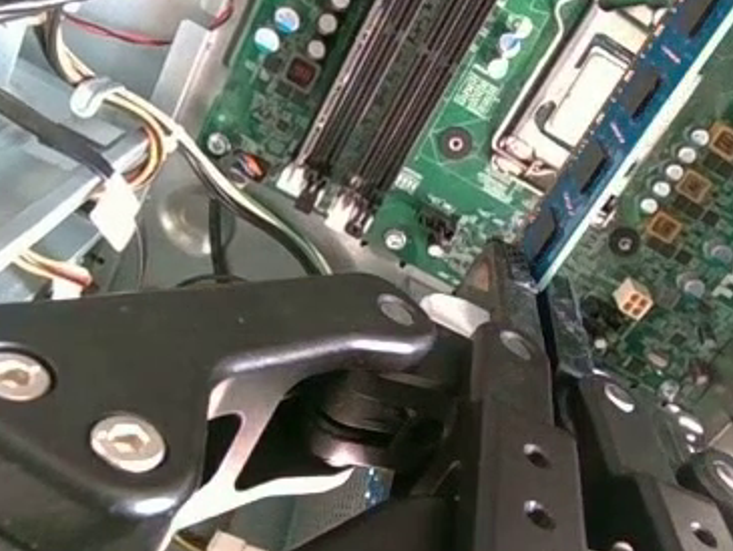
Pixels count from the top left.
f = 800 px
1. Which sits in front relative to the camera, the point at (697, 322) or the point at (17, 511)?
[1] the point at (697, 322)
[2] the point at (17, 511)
2
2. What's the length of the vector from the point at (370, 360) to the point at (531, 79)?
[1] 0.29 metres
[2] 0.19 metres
2
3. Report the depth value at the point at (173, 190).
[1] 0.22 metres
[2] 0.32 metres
2
